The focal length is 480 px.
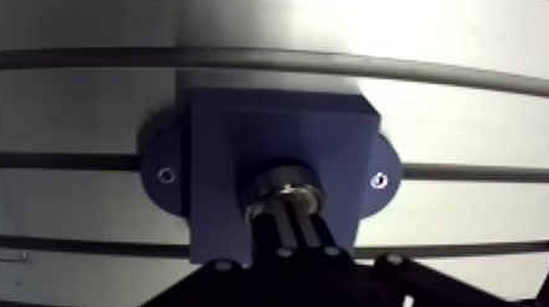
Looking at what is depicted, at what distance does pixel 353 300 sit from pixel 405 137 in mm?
125

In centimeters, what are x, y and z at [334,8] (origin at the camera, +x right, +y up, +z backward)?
(2.6, 6.0, -18.8)

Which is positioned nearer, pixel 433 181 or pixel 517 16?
pixel 517 16

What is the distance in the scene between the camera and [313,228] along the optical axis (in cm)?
15.8

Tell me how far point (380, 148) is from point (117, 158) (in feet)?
0.396

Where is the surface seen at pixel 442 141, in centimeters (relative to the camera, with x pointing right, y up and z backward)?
(8.3, 0.7, -22.2)

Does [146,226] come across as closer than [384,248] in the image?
Yes

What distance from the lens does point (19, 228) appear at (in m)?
0.216

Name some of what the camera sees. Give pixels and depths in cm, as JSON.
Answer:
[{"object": "bearing", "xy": [286, 180], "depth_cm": 18.1}, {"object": "housing", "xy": [225, 171], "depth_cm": 18.7}]

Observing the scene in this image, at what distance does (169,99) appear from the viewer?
19.7 centimetres

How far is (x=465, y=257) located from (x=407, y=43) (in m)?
0.135

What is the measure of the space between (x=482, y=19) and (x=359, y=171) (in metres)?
0.092

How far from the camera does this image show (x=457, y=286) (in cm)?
12.4

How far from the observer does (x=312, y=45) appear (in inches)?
7.63

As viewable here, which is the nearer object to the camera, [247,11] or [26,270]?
[247,11]

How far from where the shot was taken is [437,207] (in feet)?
0.788

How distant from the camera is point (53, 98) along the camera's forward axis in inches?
7.44

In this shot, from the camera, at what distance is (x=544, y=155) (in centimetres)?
23.5
